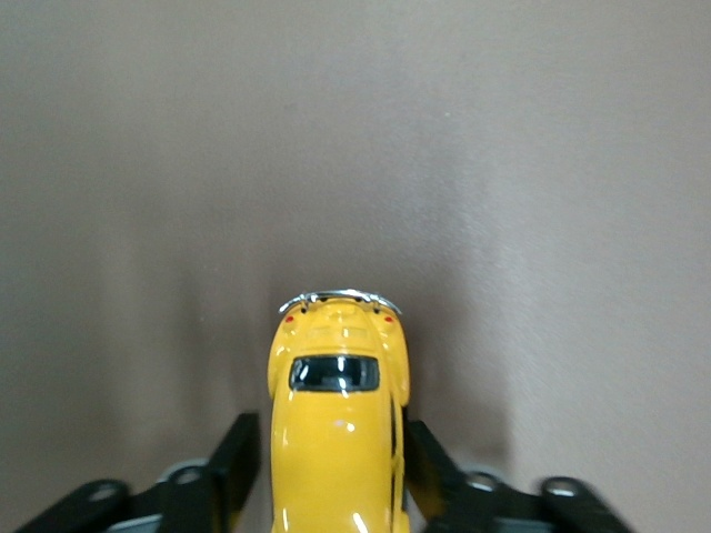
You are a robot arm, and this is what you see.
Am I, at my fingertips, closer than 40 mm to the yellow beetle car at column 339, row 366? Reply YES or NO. NO
